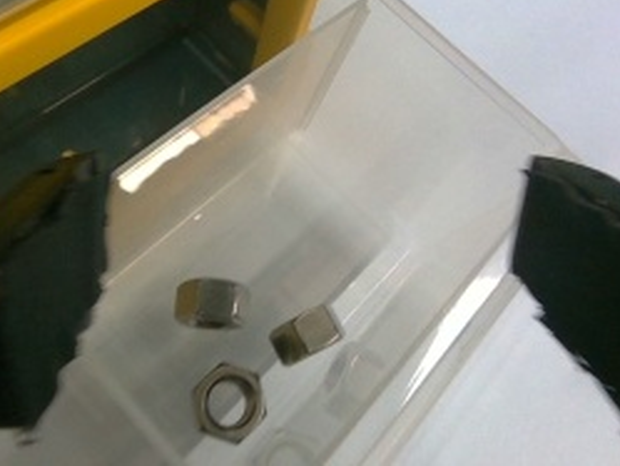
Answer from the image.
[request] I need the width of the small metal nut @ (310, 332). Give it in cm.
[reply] 1.2
